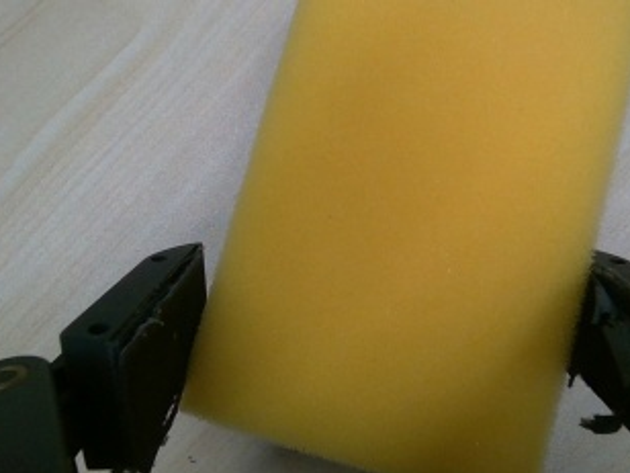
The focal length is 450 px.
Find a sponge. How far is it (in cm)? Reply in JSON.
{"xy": [383, 342], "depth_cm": 8.0}
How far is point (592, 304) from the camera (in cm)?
8.1
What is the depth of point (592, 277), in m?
0.08
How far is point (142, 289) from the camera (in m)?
0.08
